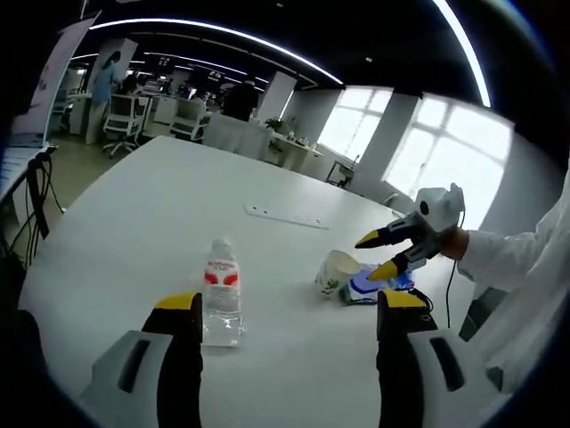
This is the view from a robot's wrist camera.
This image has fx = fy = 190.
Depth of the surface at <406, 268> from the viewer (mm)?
It's roughly 240 mm from the lens.
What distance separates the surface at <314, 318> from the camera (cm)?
Its depth is about 28.5 cm.
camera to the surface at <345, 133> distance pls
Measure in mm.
Maybe 3817 mm.
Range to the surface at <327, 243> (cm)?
Its depth is about 53.7 cm.
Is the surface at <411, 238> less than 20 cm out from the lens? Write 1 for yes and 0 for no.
0
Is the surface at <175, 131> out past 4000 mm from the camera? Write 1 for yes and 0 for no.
0
